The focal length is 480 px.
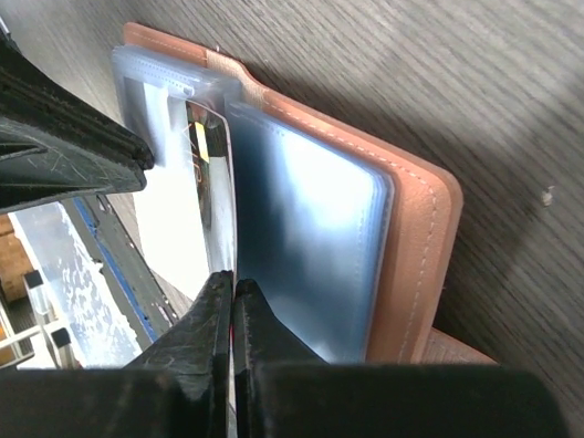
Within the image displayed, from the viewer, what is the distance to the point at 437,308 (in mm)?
117

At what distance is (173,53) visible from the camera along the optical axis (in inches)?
6.55

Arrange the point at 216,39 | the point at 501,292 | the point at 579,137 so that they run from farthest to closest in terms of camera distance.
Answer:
1. the point at 216,39
2. the point at 501,292
3. the point at 579,137

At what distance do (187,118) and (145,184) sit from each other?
3.7 cm

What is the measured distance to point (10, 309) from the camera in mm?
3599

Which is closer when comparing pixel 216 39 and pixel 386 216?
pixel 386 216

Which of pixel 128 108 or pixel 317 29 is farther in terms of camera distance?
pixel 128 108

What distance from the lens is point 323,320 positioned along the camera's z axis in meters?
0.124

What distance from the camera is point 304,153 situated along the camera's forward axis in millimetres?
111

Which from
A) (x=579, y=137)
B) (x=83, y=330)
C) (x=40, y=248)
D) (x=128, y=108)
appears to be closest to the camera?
(x=579, y=137)

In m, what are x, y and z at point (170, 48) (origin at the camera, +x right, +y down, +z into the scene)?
(-0.043, -0.061, 0.168)

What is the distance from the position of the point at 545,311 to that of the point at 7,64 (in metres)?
0.166

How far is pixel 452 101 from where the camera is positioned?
9.6cm

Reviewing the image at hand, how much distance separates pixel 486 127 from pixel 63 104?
0.129 m

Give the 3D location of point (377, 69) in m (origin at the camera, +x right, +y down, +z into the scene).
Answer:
(0.018, -0.032, 0.106)

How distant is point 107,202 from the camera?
0.309 m

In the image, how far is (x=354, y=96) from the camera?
11.4cm

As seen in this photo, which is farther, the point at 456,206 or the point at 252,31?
the point at 252,31

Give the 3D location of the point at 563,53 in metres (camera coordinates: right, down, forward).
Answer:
(0.042, -0.026, 0.079)

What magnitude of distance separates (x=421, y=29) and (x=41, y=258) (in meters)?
0.697

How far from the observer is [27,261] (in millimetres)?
3695

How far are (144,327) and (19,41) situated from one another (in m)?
0.237

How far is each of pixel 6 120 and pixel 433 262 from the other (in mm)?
131
